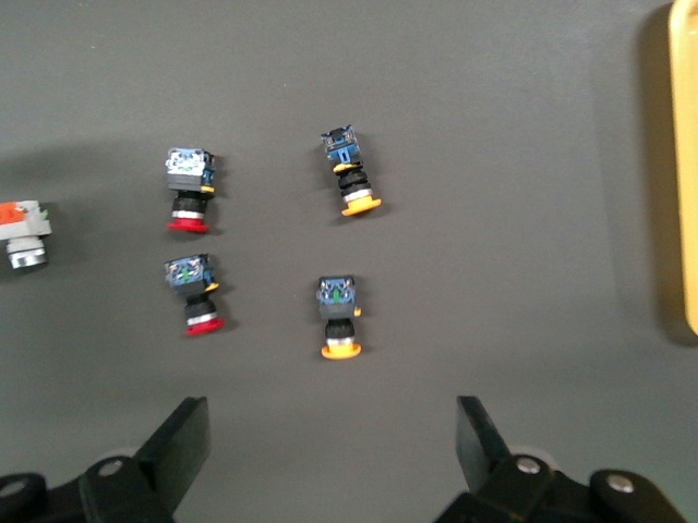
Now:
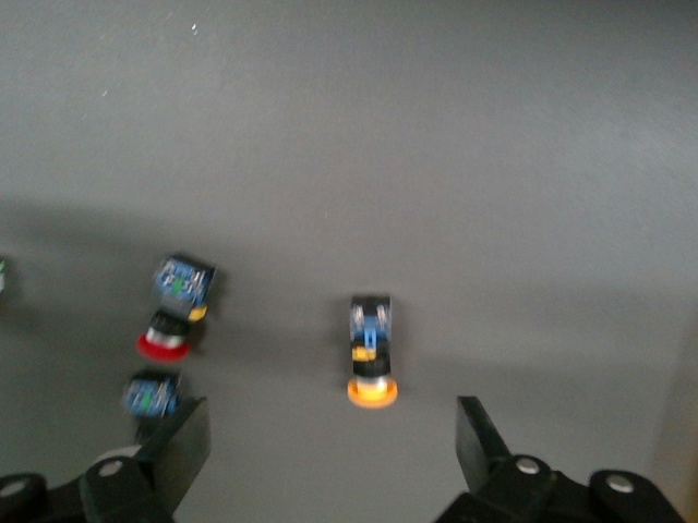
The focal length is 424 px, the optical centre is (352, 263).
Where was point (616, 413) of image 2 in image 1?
[566, 171]
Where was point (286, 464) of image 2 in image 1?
[316, 308]
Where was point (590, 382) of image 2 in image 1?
[536, 152]
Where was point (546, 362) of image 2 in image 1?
[495, 146]
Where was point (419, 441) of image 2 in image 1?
[418, 250]
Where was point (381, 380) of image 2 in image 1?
[365, 192]
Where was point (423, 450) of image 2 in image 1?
[424, 257]
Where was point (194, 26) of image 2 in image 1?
out of view
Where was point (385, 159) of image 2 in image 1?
[316, 26]
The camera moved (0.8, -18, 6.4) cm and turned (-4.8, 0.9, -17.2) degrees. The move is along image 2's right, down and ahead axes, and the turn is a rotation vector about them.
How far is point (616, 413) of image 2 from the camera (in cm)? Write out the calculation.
Same point in image 1: (566, 171)
Lens distortion: small
Without the rotation = (566, 171) rotated by (4.8, -0.9, 17.2) degrees = (584, 202)
Shift in y = 202 − 413 = -211 px
Pixels from centre = 202 − 263 = -61 px
Depth = (focal length × move down − pixels from centre × move ahead) / shift = (424 × (-18) − (-61) × 6.4) / (-211) = (-7632 − (-390.4)) / (-211) = -7241.6 / (-211) = 34.3 cm
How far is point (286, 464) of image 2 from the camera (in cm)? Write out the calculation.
Same point in image 1: (316, 308)
Lens distortion: small
Without the rotation = (316, 308) rotated by (4.8, -0.9, 17.2) degrees = (303, 259)
Shift in y = 259 − 464 = -205 px
Pixels from centre = 259 − 263 = -4 px
Depth = (focal length × move down − pixels from centre × move ahead) / shift = (424 × (-18) − (-4) × 6.4) / (-205) = (-7632 − (-25.6)) / (-205) = -7606.4 / (-205) = 37.1 cm
